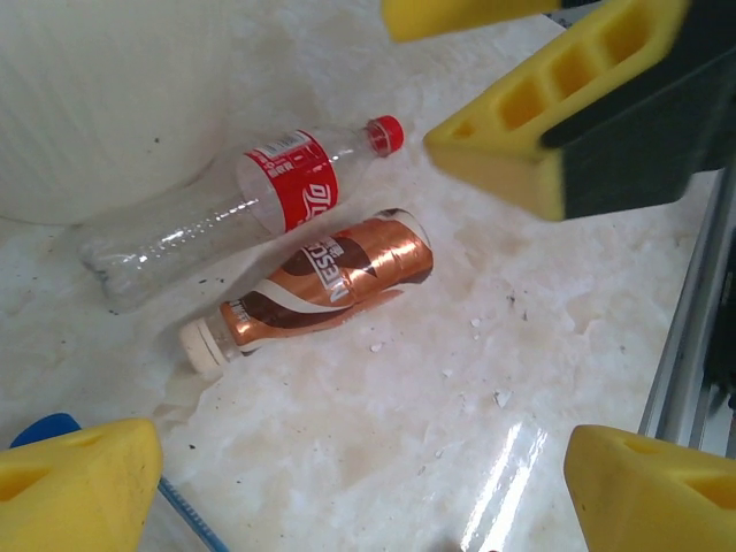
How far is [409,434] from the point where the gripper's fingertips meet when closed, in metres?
0.218

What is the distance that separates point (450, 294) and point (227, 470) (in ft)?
0.651

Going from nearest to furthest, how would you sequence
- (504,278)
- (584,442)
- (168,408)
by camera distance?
(584,442) < (168,408) < (504,278)

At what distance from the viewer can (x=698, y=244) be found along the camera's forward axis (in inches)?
17.13

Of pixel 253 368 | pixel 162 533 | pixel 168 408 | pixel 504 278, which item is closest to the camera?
pixel 162 533

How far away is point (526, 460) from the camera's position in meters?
0.307

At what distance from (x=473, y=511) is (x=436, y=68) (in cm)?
40.6

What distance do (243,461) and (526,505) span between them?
0.606 ft

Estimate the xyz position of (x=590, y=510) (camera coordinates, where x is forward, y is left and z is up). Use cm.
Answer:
(8.6, -4.4, -4.4)

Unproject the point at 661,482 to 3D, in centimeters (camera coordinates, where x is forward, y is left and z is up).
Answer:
(6.7, -4.5, -3.0)

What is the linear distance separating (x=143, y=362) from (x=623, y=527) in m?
0.275

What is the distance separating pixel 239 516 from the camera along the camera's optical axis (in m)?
0.258

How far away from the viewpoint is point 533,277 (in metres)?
0.375

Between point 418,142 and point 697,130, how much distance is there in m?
0.334

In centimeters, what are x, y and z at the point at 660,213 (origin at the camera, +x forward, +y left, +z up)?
(44.1, -29.6, 6.6)

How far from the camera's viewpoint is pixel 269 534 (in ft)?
0.843

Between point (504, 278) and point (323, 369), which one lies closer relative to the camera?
point (323, 369)

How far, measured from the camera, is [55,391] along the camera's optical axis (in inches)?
10.43

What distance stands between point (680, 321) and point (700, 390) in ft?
0.196

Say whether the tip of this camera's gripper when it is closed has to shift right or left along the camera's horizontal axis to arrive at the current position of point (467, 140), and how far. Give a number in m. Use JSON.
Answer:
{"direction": "right", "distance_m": 0.025}

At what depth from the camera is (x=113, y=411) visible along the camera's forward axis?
267 millimetres

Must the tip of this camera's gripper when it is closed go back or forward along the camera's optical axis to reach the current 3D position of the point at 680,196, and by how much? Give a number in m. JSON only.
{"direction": "forward", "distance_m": 0.025}

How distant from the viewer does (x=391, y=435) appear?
0.970ft

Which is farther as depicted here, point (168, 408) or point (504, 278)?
point (504, 278)

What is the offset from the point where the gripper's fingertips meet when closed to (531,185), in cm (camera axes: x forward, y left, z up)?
(1.3, -4.0, 5.7)

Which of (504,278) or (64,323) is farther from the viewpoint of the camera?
(504,278)

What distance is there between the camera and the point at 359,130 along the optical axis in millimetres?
349
